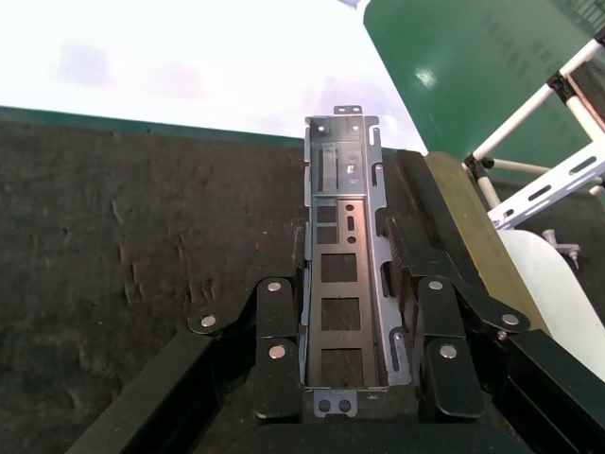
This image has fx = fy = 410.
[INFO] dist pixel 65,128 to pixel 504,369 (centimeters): 22.6
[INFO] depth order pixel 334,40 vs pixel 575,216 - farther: pixel 575,216
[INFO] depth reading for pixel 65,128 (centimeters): 21.7
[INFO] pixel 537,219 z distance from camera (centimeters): 110.0
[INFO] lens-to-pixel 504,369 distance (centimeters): 10.1
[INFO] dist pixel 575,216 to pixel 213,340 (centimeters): 142.1
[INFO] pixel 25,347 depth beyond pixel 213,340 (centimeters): 5.5
